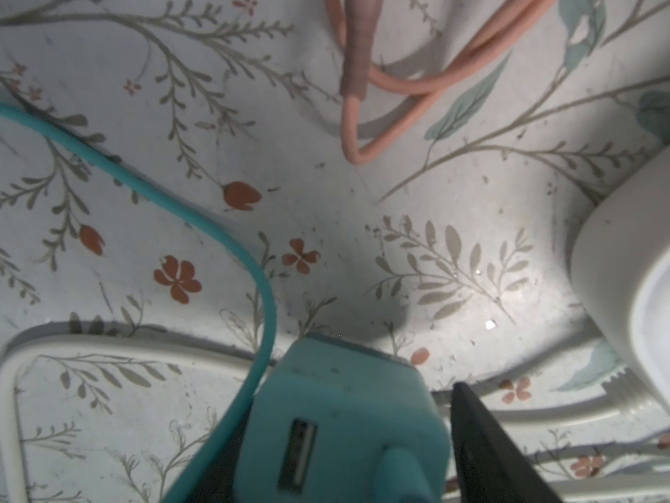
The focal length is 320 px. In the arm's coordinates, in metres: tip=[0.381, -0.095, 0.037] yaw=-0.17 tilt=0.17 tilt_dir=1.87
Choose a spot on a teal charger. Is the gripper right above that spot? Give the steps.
Teal charger: at (347, 433)
Going straight down, the gripper lands at: (364, 347)
Error right in the picture ~ 0.000 m
Error up in the picture ~ 0.021 m (measured parallel to the ground, though from here the point appears below the landing spot)
Picture right, in the arm's axes = (cos(yaw), sin(yaw)) = (cos(-0.17), sin(-0.17)) = (0.986, -0.169)
Picture up, in the arm's axes = (-sin(yaw), cos(yaw)) = (0.169, 0.986)
Move = error right * picture right + error up * picture up = 0.000 * (0.986, -0.169) + 0.021 * (0.169, 0.986) = (0.004, 0.021) m
Goal = tip + move = (0.381, -0.095) + (0.004, 0.021) = (0.385, -0.074) m
Length of the move = sqrt(0.004**2 + 0.021**2) = 0.021 m
Lined up (within 0.02 m)? 0.021 >= 0.02, so no
